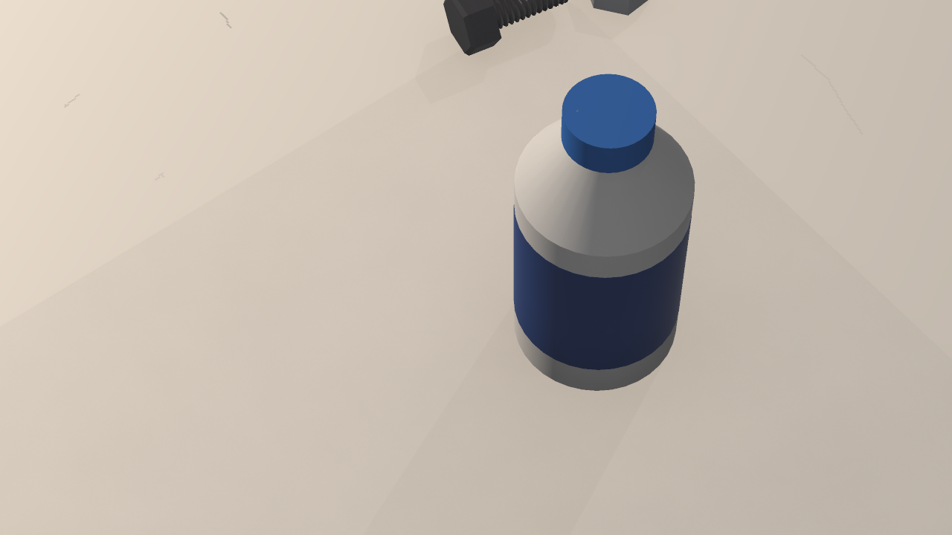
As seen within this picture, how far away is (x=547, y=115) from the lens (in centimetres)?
77.6

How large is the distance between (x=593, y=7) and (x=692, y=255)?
0.420 ft

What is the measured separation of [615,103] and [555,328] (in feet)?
0.31

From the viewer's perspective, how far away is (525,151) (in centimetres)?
65.5

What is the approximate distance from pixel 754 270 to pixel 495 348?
103mm

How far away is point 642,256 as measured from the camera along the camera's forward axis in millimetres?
638

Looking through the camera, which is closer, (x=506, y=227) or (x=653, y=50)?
(x=506, y=227)

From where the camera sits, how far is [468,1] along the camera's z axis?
2.550ft

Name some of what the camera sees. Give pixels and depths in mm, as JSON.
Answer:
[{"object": "bottle", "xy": [600, 238], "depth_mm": 631}]

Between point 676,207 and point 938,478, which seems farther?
point 938,478

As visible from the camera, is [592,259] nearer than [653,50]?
Yes

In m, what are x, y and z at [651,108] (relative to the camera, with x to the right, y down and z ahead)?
(0.056, -0.051, 0.619)

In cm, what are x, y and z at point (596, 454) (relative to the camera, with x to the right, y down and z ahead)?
(4.3, 6.6, 69.2)

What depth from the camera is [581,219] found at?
24.82 inches

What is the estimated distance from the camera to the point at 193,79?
0.79 metres

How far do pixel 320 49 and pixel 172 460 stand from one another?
194mm

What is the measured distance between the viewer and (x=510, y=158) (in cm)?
76.5

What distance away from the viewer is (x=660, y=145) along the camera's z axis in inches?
25.02
